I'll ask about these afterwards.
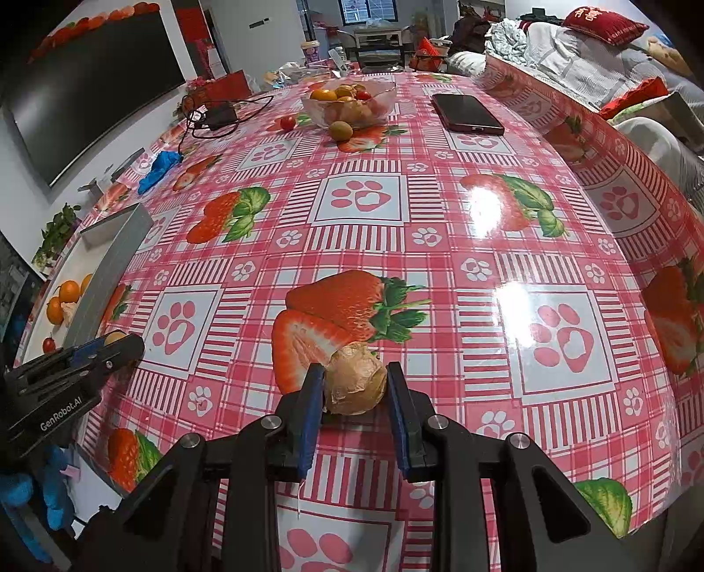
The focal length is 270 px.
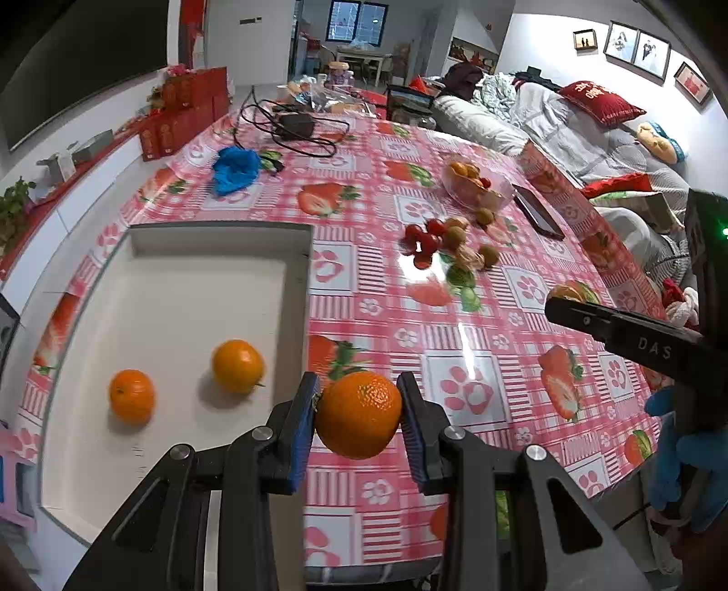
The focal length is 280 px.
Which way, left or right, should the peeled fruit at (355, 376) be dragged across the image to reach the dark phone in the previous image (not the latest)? Right.
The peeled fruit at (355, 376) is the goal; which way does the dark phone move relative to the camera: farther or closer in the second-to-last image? Closer.
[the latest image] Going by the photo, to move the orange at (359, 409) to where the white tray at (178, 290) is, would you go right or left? Left.
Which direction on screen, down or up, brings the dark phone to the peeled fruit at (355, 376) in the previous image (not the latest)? Down.
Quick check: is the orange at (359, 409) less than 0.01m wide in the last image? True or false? False.
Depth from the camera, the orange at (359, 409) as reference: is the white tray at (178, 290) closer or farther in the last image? Farther.
